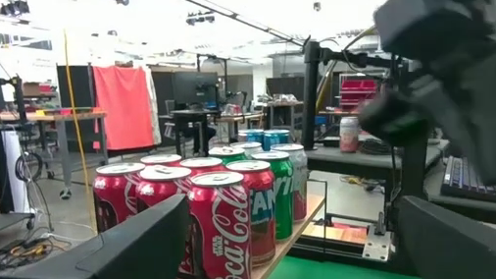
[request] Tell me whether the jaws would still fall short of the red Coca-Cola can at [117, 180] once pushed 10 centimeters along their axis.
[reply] Yes
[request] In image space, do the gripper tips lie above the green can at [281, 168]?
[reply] No.
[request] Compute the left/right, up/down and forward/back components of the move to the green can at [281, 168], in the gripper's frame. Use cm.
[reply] Go 0.9 centimeters right, 10.9 centimeters down and 29.6 centimeters forward.
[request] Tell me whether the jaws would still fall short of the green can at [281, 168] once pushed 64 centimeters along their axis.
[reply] No
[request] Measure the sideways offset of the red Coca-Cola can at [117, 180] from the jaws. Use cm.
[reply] 17.8 centimeters left, roughly.
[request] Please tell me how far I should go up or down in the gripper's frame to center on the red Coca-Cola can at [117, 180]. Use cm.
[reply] Shift 9.4 centimeters down.
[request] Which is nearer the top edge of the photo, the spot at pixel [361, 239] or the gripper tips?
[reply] The gripper tips are nearer the top of the photo than the spot at pixel [361, 239].
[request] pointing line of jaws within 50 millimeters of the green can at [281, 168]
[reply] No
